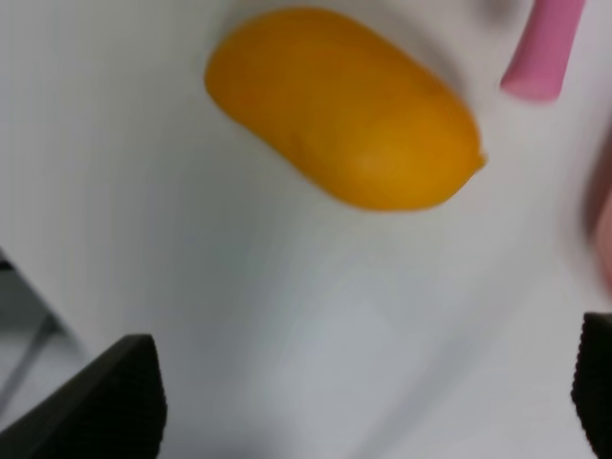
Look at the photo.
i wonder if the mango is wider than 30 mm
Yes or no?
yes
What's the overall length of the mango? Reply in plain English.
close to 124 mm
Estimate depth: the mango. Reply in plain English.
That's 249 mm.
